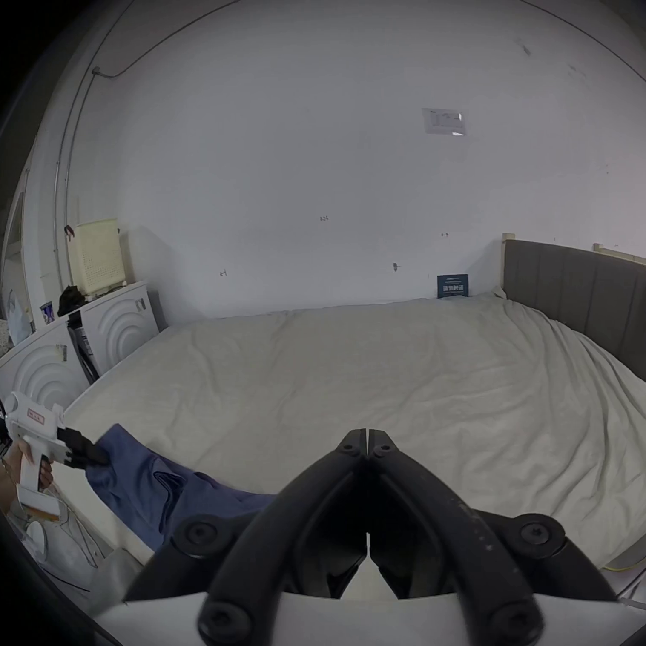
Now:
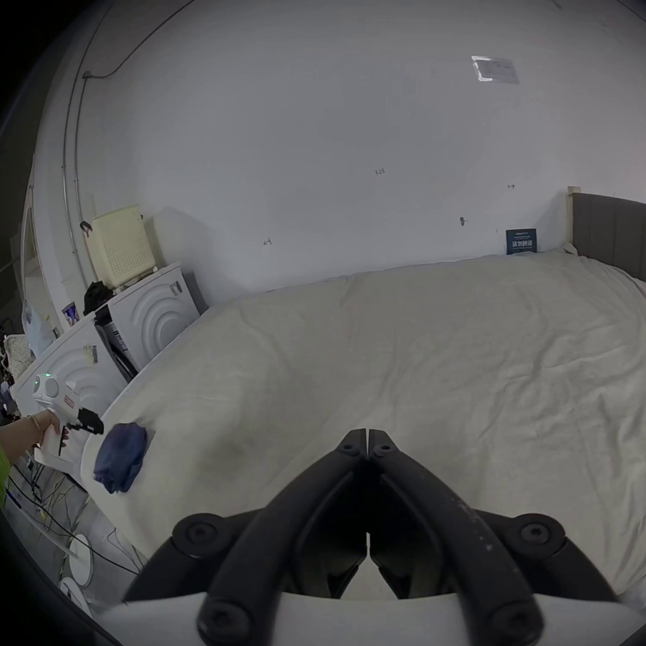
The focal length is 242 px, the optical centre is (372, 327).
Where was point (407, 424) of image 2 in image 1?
[286, 434]
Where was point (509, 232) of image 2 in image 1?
[440, 277]
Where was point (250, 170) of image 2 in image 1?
[215, 205]
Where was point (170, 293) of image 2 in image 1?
[135, 309]
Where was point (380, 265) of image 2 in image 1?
[319, 303]
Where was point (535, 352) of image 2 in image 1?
[413, 388]
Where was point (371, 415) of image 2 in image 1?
[263, 425]
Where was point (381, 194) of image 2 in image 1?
[324, 239]
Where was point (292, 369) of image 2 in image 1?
[219, 387]
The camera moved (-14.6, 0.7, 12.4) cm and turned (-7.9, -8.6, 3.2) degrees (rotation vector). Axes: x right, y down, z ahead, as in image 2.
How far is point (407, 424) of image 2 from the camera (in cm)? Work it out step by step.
Same point in image 1: (286, 434)
Lens distortion: too large to triangulate
Depth by eye ~ 35.1 cm
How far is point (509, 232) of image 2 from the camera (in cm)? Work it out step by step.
Same point in image 1: (440, 277)
Lens distortion: too large to triangulate
Depth by eye ~ 99.8 cm
